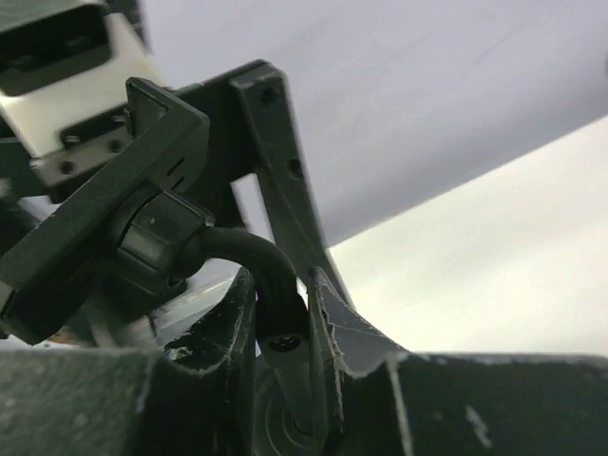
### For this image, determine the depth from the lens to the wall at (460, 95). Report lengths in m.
0.587 metres

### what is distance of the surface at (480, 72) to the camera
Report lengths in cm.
56.7 centimetres

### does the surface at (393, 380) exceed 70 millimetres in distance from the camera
no

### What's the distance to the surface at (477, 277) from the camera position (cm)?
51.1 centimetres

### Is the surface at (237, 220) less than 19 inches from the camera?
yes

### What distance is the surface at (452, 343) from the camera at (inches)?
18.7 inches

